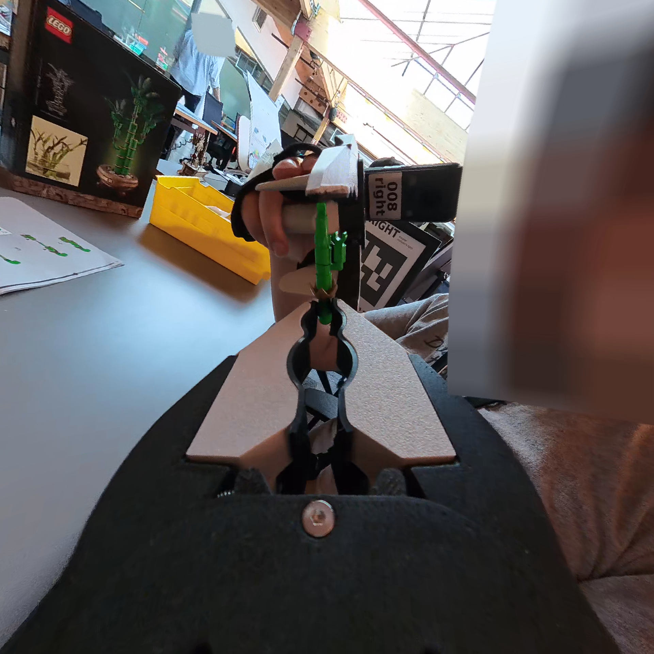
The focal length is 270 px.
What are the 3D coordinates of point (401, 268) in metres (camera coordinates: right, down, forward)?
(0.186, -0.147, 0.685)

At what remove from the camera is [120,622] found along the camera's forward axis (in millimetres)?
39

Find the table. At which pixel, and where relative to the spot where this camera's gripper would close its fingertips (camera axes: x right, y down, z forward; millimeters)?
(106, 354), offset (-248, 45, 157)

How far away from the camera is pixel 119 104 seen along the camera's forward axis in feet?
1.472

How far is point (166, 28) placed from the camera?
4.394 meters

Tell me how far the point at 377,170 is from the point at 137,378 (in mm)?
329

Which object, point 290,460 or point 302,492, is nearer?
point 290,460

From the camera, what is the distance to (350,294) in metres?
0.184

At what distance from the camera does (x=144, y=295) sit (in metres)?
0.419

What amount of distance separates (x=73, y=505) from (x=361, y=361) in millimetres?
257

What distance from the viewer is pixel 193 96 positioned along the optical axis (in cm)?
365.5

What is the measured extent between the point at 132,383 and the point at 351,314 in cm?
29.7

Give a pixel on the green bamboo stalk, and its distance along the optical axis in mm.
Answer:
(324, 254), 127 mm

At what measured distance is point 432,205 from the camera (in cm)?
23.2

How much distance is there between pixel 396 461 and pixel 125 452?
0.282 metres

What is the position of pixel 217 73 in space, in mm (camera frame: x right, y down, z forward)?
(-1646, -3817, 4124)

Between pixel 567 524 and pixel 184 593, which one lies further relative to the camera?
pixel 567 524

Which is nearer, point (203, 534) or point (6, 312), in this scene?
point (203, 534)

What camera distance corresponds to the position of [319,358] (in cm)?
46.4

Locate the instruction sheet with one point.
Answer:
[46,244]
